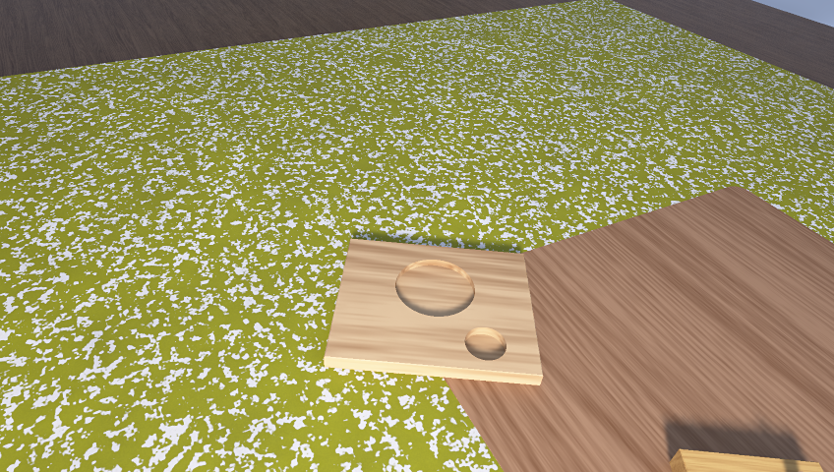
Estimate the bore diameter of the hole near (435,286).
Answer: Roughly 5 cm.
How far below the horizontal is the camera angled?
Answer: Roughly 40°.
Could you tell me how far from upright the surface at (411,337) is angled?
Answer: Roughly 90°.
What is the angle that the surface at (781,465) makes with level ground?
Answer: Roughly 0°.
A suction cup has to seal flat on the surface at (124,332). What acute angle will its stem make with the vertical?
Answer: Roughly 0°.
